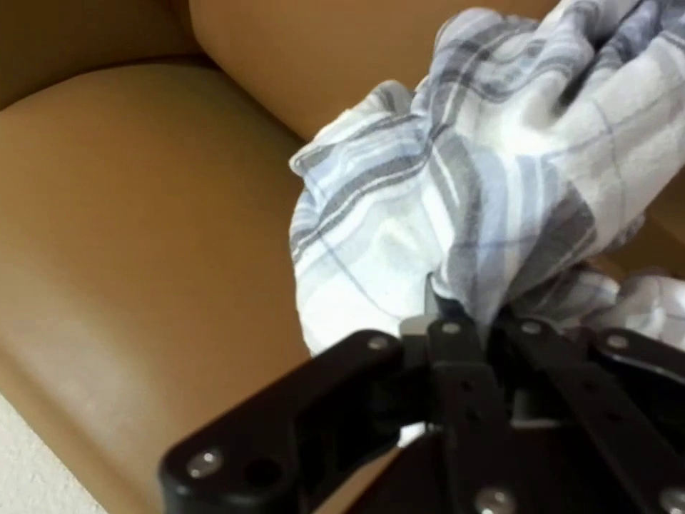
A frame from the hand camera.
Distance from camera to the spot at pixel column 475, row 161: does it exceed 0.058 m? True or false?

true

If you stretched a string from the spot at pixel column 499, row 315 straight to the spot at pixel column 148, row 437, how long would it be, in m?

The distance is about 0.481 m.

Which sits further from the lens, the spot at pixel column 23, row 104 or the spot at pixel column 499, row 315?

The spot at pixel column 23, row 104 is farther.

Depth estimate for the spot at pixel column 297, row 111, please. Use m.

The spot at pixel column 297, row 111 sits about 0.710 m away.

